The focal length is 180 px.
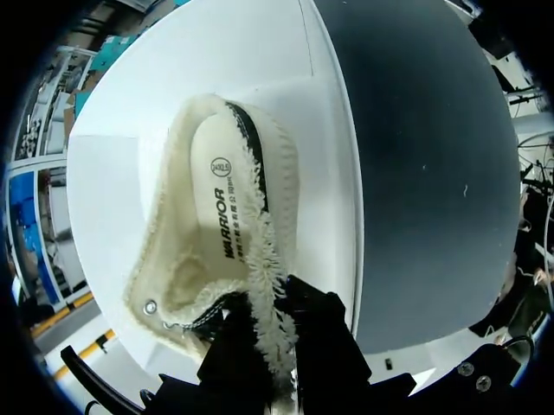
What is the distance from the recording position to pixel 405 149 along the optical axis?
0.151 metres

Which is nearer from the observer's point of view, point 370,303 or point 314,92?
point 314,92

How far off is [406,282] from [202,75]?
0.374 m

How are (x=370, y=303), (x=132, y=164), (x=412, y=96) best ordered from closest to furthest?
(x=412, y=96)
(x=370, y=303)
(x=132, y=164)

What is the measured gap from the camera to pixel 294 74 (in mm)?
158

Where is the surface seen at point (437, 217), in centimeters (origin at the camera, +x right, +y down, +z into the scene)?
(17.8, 0.5, 15.4)

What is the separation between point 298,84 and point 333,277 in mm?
217

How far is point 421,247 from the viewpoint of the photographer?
0.164m

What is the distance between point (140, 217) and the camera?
0.758 feet

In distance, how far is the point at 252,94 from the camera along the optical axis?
17.0 cm

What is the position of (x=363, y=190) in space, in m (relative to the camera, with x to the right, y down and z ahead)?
(0.080, -0.022, 0.170)

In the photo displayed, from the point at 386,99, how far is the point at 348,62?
0.061 meters

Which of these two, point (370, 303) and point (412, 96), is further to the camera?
point (370, 303)

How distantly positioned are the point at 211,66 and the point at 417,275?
378mm

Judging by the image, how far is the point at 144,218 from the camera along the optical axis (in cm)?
23.8

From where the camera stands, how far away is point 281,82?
0.162 metres

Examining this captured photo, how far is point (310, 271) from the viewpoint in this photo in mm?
195
